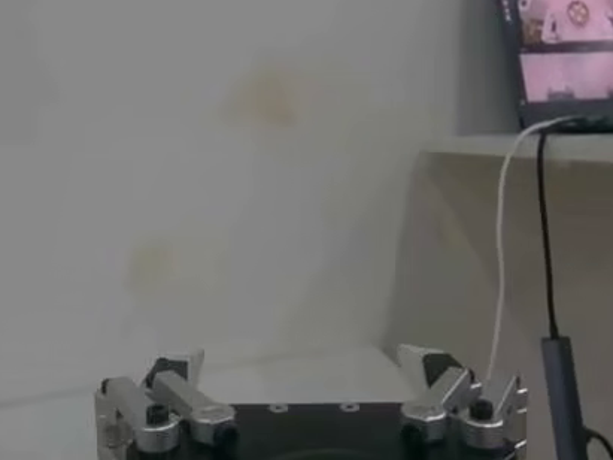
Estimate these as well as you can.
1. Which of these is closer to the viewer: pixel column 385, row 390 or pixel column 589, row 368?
pixel column 385, row 390
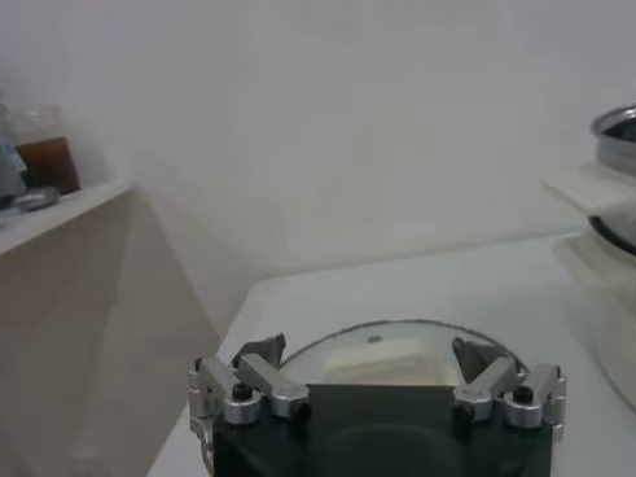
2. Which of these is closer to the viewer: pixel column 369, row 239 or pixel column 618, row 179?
pixel column 618, row 179
